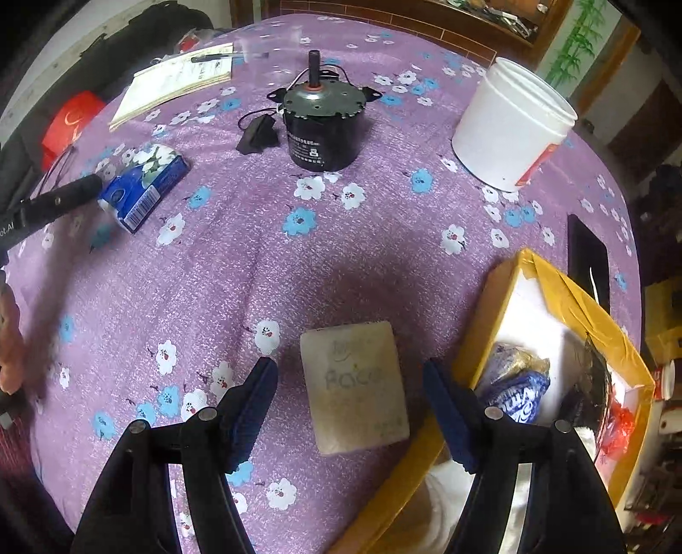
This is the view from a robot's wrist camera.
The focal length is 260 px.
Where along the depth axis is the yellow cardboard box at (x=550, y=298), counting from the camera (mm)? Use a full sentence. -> From the lens, the yellow cardboard box at (x=550, y=298) is about 137 millimeters away.
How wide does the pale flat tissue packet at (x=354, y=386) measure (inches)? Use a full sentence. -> A gripper closing on the pale flat tissue packet at (x=354, y=386) needs an opening of about 1.9 inches.
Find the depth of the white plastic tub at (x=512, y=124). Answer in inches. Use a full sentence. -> Looking through the camera, the white plastic tub at (x=512, y=124) is about 5.3 inches away.
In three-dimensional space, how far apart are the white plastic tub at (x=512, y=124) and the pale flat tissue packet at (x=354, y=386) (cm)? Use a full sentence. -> As the crow flies, the white plastic tub at (x=512, y=124) to the pale flat tissue packet at (x=354, y=386) is 20.8 centimeters.
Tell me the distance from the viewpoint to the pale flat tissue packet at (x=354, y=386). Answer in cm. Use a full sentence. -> The pale flat tissue packet at (x=354, y=386) appears at a camera distance of 12.1 centimeters.
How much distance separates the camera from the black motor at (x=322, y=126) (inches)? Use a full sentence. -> The camera sees the black motor at (x=322, y=126) at a depth of 5.6 inches.
